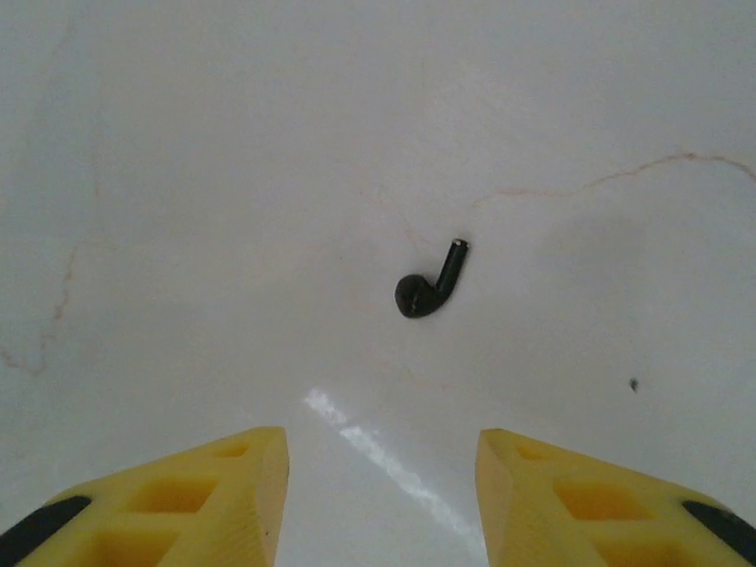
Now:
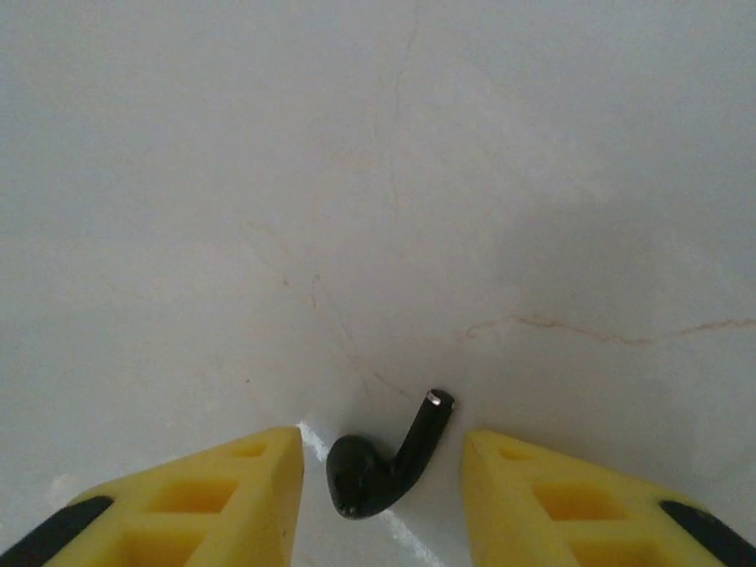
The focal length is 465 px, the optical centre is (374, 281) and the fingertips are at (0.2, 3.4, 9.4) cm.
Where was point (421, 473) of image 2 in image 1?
[452, 289]
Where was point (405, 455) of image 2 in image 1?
[442, 281]
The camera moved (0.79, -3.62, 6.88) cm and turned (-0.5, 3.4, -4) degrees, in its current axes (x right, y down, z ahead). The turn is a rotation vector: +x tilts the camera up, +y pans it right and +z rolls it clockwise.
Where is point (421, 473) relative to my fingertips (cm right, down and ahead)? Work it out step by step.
Match in image 1: (452, 289)
Lens distortion: small
Corrected for the turn = (452, 289) rotated by (0.5, -3.4, 4) degrees = (423, 289)
Parallax in y = 289 − 473 = -184 px
Pixels from centre = 289 − 281 = 8 px
Depth = (focal length × move down − pixels from centre × move ahead) / parallax = (465 × (-3.62) − 8 × 6.88) / (-184) = (-1683.3 − 55.04) / (-184) = -1738.34 / (-184) = 9.4 cm
Right of the camera = (x − centre x) × depth / focal length = (421 − 374) × 9.4 / 465 = 1.0 cm
Down from the camera = (y − centre y) × depth / focal length = (473 − 281) × 9.4 / 465 = 3.9 cm
Offset = (right, down, depth) − fingertips = (1.0, 3.9, 9.4) − (0.2, 3.4, 9.4) = (0.8, 0.5, 0.0) cm
Would the fingertips close on that exact spot? yes
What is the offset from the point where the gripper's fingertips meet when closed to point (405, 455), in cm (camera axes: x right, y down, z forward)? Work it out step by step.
Match in image 1: (442, 281)
Lens distortion: small
Corrected for the turn = (442, 281) rotated by (0.5, -3.4, 4) degrees = (414, 281)
Parallax in y = 281 − 455 = -174 px
Pixels from centre = 281 − 281 = 0 px
Depth = (focal length × move down − pixels from centre × move ahead) / parallax = (465 × (-3.62) − 0 × 6.88) / (-174) = (-1683.3 − 0) / (-174) = -1683.3 / (-174) = 9.7 cm
Right of the camera = (x − centre x) × depth / focal length = (405 − 374) × 9.7 / 465 = 0.6 cm
Down from the camera = (y − centre y) × depth / focal length = (455 − 281) × 9.7 / 465 = 3.6 cm
Offset = (right, down, depth) − fingertips = (0.6, 3.6, 9.7) − (0.2, 3.4, 9.4) = (0.4, 0.2, 0.3) cm
Would the fingertips close on that exact spot? yes
